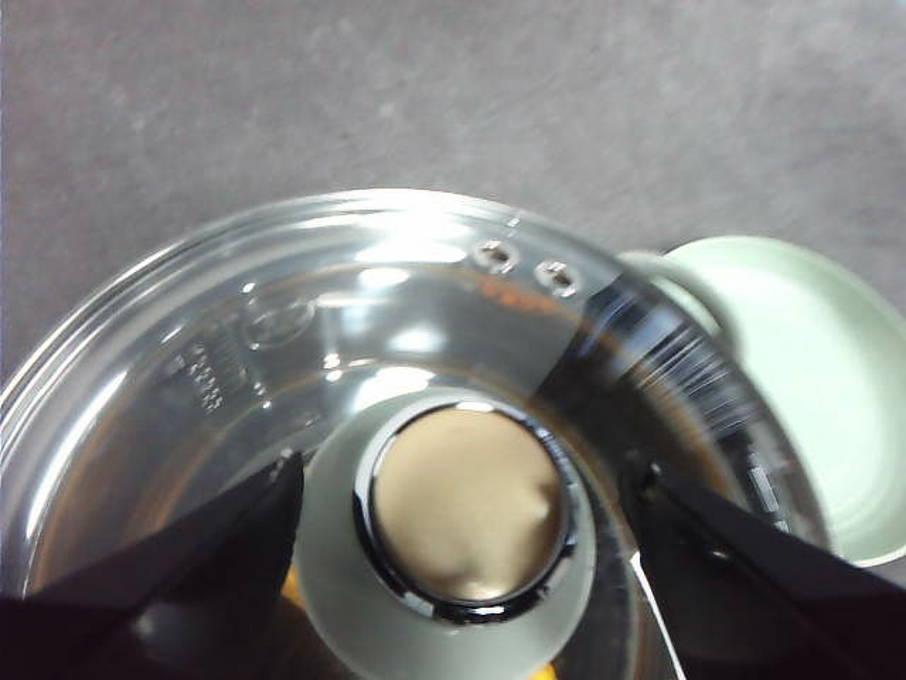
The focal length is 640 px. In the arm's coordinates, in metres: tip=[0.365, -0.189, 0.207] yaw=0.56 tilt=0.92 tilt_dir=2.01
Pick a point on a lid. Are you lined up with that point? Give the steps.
Lid: pixel (249, 340)
Going straight down, the gripper lands at: (463, 470)
Gap right in the picture: about -0.062 m
Gap up in the picture: about 0.068 m
Picture right, in the arm's axes = (cos(yaw), sin(yaw)) = (cos(0.56), sin(0.56)) = (0.847, 0.531)
Picture up, in the arm's axes = (-sin(yaw), cos(yaw)) = (-0.531, 0.847)
Move = gap right * picture right + gap up * picture up = -0.062 * (0.847, 0.531) + 0.068 * (-0.531, 0.847) = (-0.089, 0.025) m
Goal = tip + move = (0.365, -0.189) + (-0.089, 0.025) = (0.276, -0.164) m
Length of the move = sqrt((-0.089)^2 + 0.025^2) = 0.092 m
Lined up (within 0.02 m)? 0.092 >= 0.02, so no
